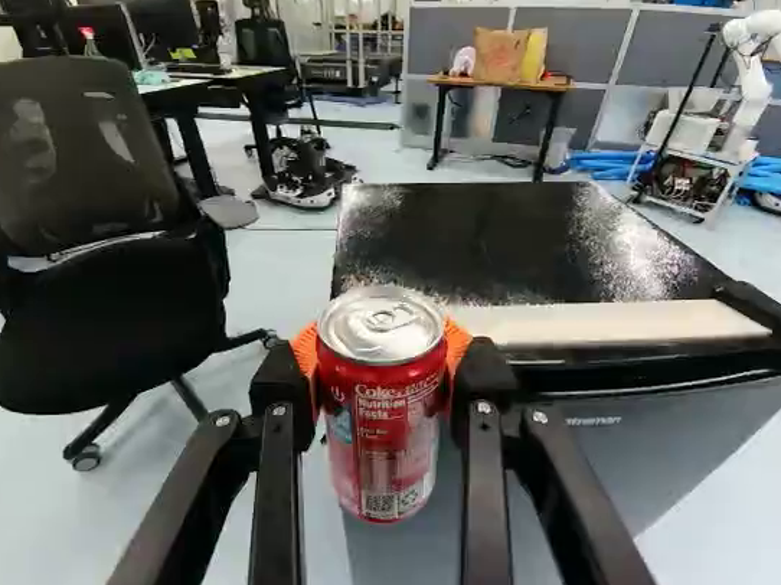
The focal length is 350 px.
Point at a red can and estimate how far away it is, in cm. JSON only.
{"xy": [379, 333], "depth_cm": 14.8}
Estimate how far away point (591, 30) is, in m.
2.563
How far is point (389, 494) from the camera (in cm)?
16.7
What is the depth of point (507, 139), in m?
3.239
